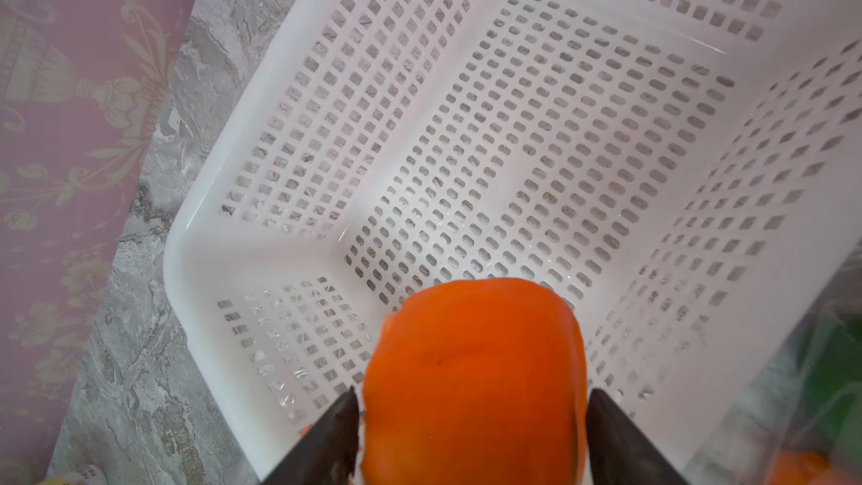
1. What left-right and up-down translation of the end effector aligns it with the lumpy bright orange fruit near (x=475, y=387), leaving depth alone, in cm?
right by 0.1; up by 2.1
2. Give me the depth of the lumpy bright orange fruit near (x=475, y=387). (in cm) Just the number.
7.7
